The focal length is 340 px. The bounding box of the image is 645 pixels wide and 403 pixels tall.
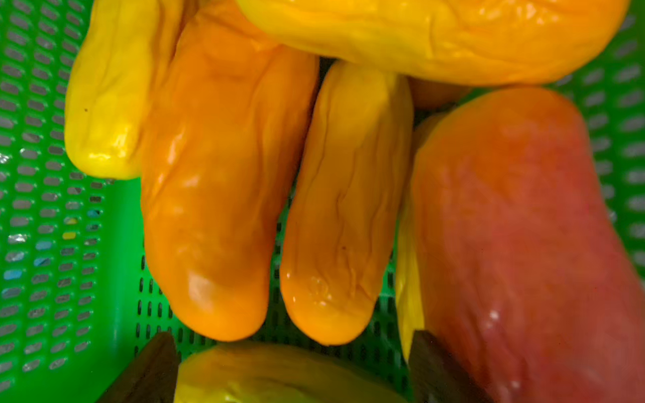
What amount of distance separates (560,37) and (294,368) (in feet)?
0.46

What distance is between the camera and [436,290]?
3.78 inches

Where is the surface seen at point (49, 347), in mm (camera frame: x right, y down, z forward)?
(-131, 65, 159)

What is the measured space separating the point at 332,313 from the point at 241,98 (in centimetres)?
8.3

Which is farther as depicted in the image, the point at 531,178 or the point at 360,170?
the point at 360,170

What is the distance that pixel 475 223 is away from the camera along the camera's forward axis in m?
0.09

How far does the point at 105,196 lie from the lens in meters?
0.18

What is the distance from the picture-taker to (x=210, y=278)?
129 millimetres

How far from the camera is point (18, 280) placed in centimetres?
14.5

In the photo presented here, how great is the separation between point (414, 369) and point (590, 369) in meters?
0.04

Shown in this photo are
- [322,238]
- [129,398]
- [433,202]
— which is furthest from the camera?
[322,238]

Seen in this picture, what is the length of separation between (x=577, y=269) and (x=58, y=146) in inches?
8.21

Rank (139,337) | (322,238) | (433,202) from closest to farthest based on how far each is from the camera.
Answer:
(433,202) < (322,238) < (139,337)

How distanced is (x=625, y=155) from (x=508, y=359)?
0.229ft

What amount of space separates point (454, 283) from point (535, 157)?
1.46 inches

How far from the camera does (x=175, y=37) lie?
14.8 cm

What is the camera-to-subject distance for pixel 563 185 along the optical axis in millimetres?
91

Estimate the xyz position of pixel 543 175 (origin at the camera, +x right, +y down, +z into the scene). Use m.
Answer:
(0.056, -0.007, 0.091)

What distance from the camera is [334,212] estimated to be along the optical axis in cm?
12.7

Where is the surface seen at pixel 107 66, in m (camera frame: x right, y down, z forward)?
(-0.099, -0.058, 0.142)

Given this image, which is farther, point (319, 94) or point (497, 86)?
point (319, 94)

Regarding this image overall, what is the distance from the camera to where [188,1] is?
5.86 inches

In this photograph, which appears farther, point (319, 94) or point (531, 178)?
point (319, 94)
